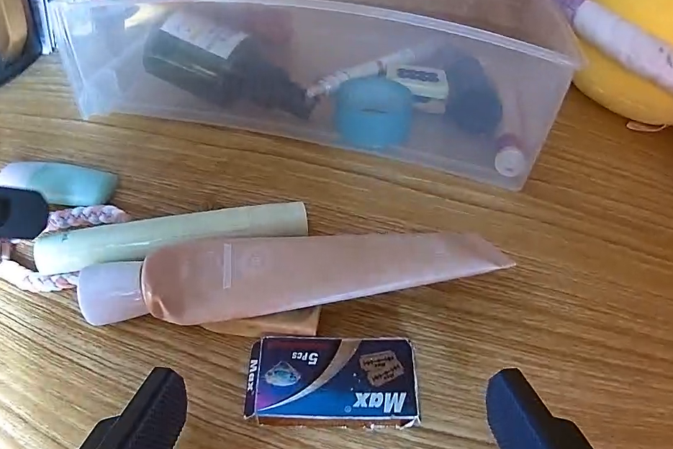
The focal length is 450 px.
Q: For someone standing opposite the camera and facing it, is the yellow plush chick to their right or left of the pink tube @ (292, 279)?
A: left
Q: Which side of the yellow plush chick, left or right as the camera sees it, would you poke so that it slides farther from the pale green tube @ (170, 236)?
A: left
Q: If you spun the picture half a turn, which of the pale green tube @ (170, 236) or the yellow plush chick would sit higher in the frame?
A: the pale green tube
